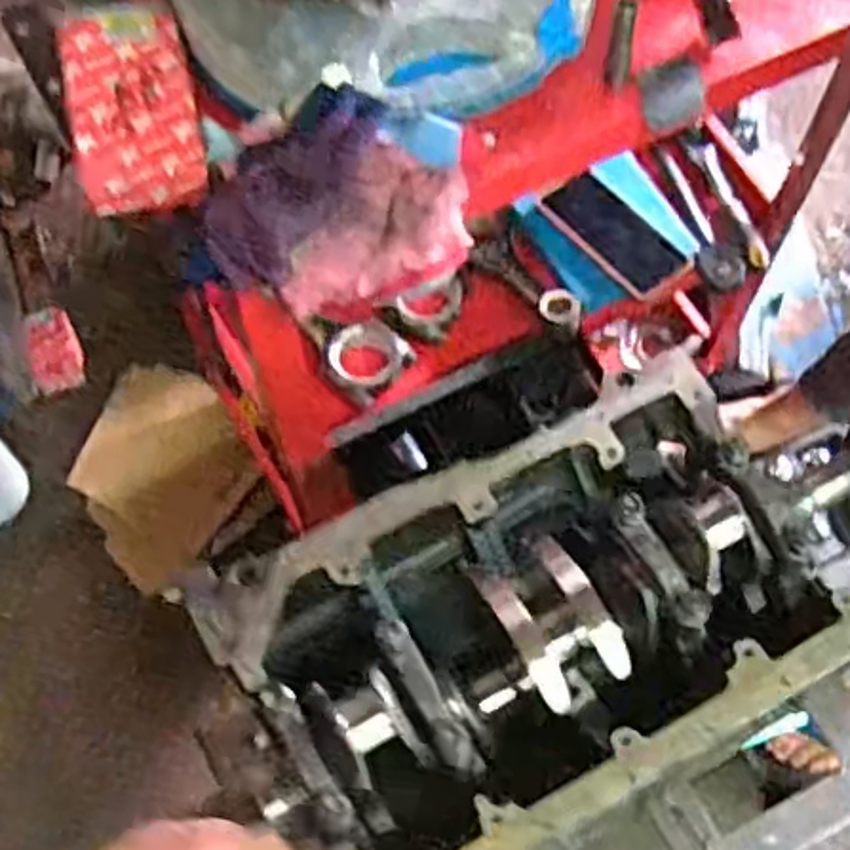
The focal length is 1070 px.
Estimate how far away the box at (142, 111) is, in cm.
80.5
